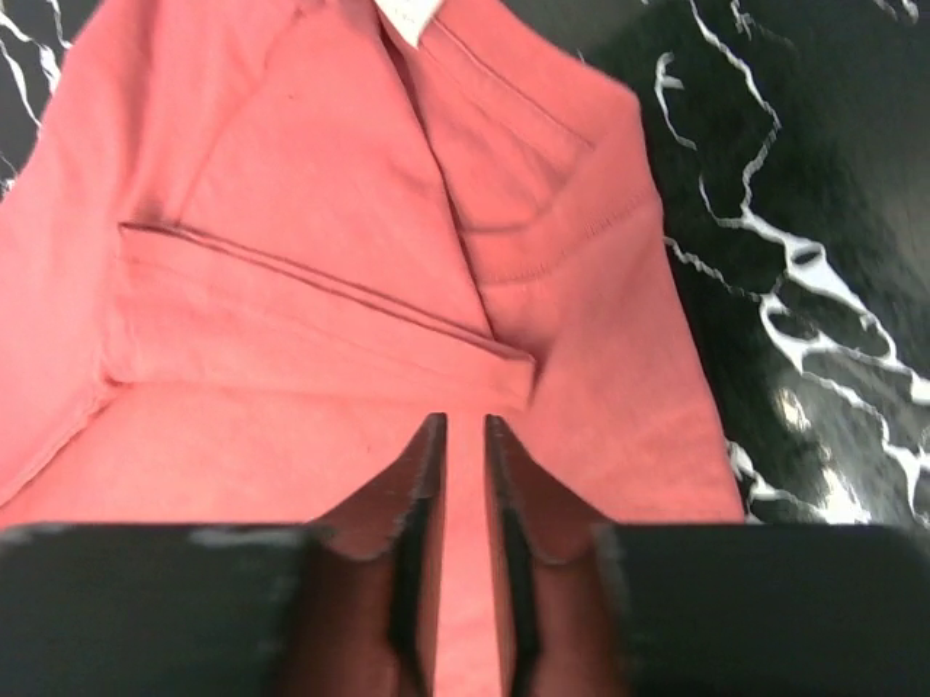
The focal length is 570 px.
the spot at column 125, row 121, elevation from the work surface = 1.6 centimeters
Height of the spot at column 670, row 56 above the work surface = 0.0 centimeters
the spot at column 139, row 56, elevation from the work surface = 1.7 centimeters
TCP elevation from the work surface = 5.8 centimeters
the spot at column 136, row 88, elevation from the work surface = 1.6 centimeters
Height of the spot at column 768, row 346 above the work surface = 0.0 centimeters
